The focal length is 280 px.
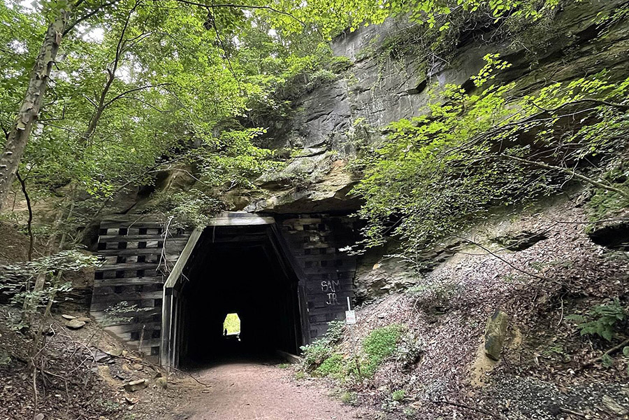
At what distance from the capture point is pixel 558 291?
3594 mm

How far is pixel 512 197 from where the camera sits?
19.1ft

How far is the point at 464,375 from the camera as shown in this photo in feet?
11.6

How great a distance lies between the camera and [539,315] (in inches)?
139

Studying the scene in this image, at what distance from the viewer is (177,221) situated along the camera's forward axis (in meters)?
7.30

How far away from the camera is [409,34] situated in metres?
8.77

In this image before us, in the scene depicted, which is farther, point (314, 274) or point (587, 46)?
point (314, 274)

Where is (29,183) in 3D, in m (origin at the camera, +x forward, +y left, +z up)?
(5.08, 5.07, 0.48)

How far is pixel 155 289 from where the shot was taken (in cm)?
685

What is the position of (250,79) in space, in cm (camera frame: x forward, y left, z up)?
(881, 198, 403)

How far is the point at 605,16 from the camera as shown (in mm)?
4426

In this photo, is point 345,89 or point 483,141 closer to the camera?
point 483,141

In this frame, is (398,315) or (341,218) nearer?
(398,315)

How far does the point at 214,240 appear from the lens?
8.93m

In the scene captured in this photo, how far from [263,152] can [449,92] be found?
4.55 m

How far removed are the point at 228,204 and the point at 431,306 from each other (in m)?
5.77

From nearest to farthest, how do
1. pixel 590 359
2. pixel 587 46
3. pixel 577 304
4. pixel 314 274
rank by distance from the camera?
pixel 590 359 → pixel 577 304 → pixel 587 46 → pixel 314 274

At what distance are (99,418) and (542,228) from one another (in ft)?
24.9

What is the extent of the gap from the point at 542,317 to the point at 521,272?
1012 millimetres

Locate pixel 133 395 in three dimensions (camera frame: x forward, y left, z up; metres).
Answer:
(4.95, 3.14, -3.21)

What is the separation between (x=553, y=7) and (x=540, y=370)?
21.0 feet

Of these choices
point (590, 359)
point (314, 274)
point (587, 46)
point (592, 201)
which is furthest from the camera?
point (314, 274)

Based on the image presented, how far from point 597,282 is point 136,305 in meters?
8.24
